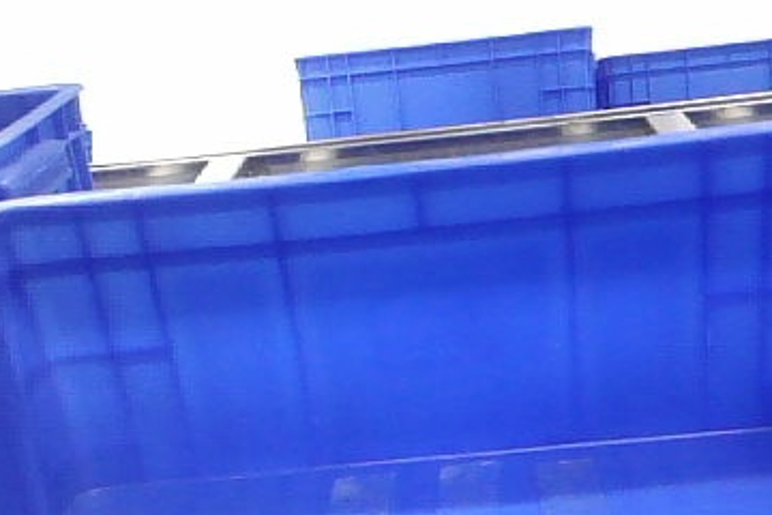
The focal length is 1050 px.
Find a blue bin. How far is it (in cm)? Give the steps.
Position in the image: (513, 76)
Edge pixels: (302, 100), (592, 68)
Size in pixels = sqrt((592 - 302)**2 + (100 - 68)**2) = 292 px
True size ~ 43.3 cm
Distance = focal length * true size / size in pixels = 1050 * 43.3 / 292 = 155.7 cm
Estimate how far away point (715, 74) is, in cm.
190.4
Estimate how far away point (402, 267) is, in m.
0.51
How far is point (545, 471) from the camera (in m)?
0.54
